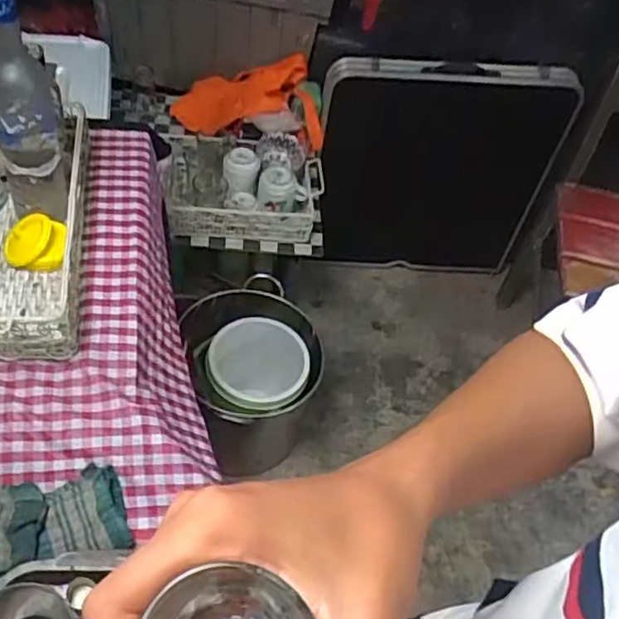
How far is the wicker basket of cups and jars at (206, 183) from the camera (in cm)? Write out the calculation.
Endpoints: (163, 181), (323, 192)
Physical span ≈ 35.7 cm
Span in the image = √((323 - 163)² + (192 - 181)²) = 160 px
Focal length ≈ 660 px
Depth = focal length × physical span / span in the image = 660 × 35.7 / 160 = 147.3 cm
